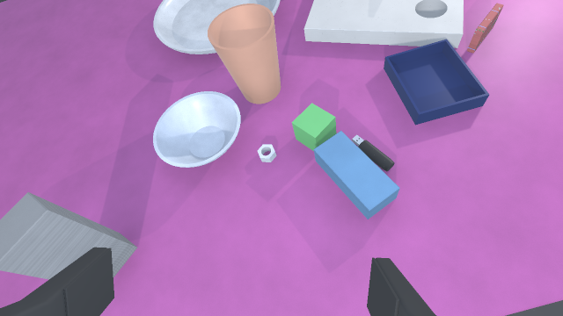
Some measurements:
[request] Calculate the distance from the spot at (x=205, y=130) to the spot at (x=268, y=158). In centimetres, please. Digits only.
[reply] 10
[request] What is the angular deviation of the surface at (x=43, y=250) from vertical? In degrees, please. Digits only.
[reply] 0
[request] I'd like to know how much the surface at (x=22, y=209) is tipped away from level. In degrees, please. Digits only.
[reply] 0
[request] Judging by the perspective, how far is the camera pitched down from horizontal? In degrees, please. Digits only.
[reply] 59
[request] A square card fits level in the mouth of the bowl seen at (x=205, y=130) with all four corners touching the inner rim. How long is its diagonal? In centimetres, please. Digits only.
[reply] 10
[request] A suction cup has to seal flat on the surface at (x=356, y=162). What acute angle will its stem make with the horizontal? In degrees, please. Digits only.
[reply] 90
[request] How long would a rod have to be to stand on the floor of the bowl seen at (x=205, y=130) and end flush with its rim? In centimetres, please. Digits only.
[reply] 3
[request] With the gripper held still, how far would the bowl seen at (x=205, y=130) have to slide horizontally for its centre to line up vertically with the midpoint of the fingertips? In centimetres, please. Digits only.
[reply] 23
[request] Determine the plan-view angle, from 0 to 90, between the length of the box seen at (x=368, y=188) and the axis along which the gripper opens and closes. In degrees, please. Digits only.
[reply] 55
